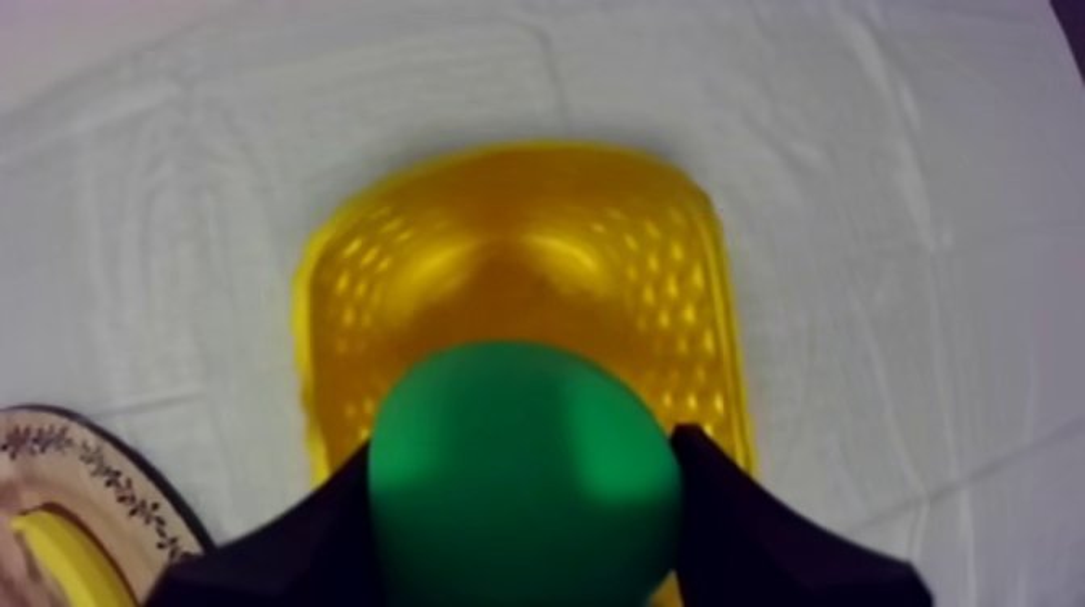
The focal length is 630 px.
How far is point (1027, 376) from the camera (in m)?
0.393
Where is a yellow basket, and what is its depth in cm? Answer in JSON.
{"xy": [536, 241], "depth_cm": 35.0}
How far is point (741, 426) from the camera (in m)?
0.264
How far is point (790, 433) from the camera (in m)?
0.365
